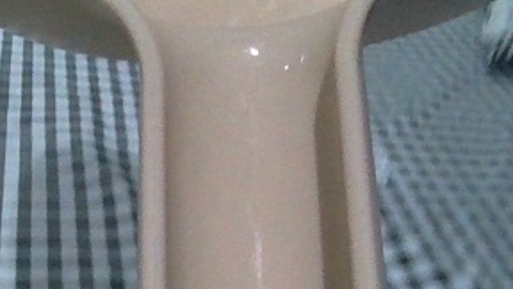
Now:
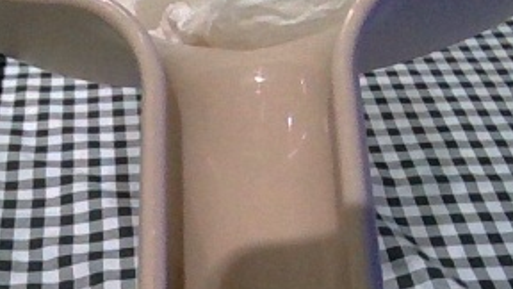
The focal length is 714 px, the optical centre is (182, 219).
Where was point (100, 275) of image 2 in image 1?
[55, 117]
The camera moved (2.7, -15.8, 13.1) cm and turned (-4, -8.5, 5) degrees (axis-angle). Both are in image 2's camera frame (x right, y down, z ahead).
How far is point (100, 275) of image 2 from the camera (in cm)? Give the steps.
In image 1: (55, 117)
Lens distortion: small
With the camera's turn undone = (55, 117) rotated by (4, 8.5, -5) degrees = (151, 74)
Parallax in y = 74 − 275 = -201 px
Pixels from centre = 74 − 219 = -145 px
Depth = (focal length × move down − pixels from centre × move ahead) ÷ parallax = (714 × (-15.8) − (-145) × 13.1) ÷ (-201) = (-11281.2 − (-1899.5)) ÷ (-201) = -9381.7 ÷ (-201) = 46.7 cm
